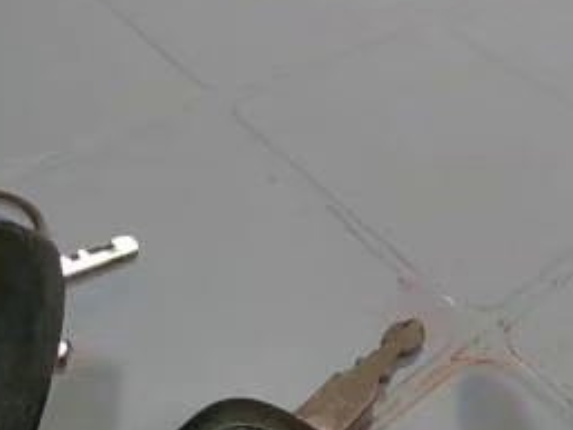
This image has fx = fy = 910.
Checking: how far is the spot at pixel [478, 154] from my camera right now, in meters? 0.249 meters
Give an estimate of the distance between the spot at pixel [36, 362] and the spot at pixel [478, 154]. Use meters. 0.178 meters
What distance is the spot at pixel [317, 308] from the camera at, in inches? 7.3 inches
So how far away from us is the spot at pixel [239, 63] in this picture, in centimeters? 28.1 centimeters
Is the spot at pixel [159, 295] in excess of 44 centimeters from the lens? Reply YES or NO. NO
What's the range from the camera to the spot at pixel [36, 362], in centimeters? 9.3 centimeters
